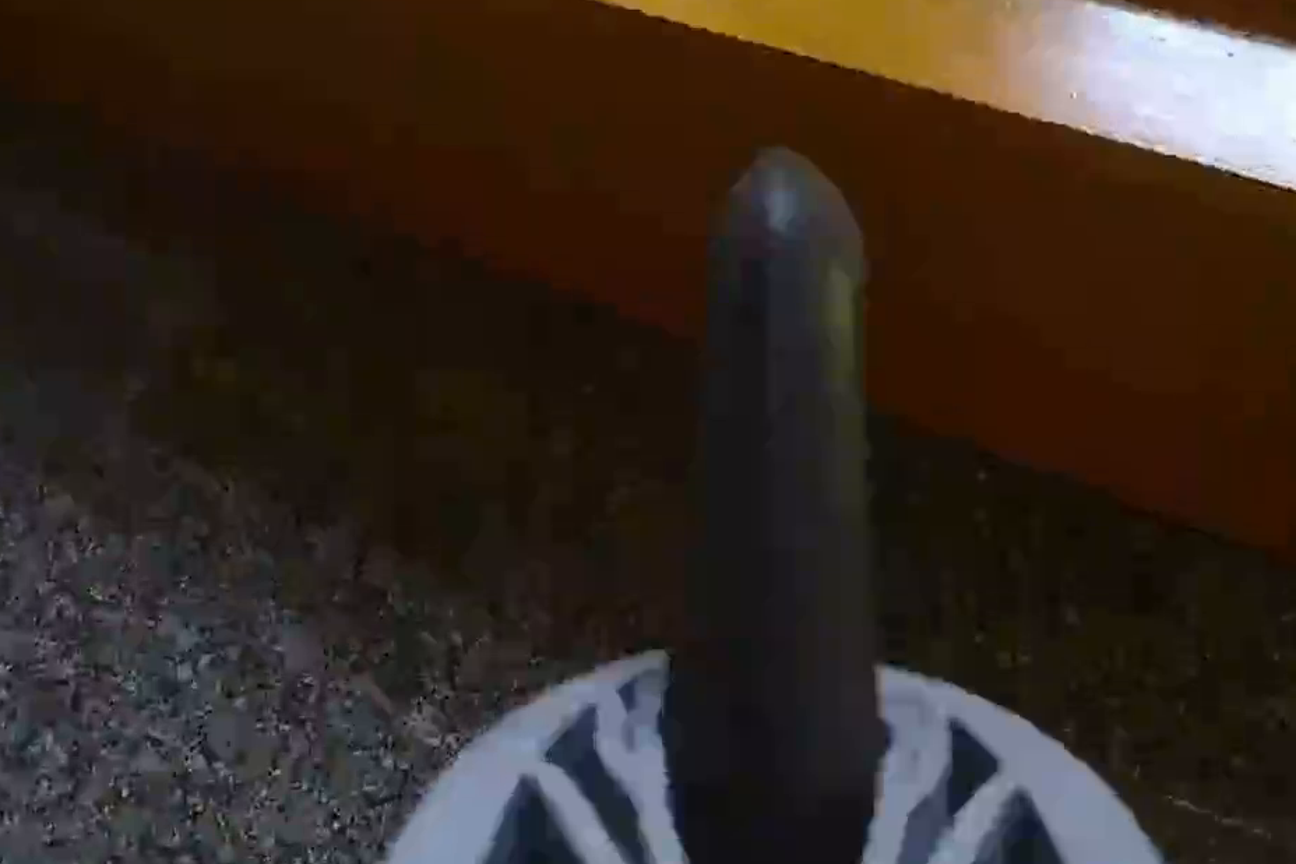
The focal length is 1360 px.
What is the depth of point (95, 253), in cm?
80.0
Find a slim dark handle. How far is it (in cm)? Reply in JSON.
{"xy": [777, 711], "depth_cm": 10.1}
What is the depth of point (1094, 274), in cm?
44.5
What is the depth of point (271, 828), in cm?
61.5
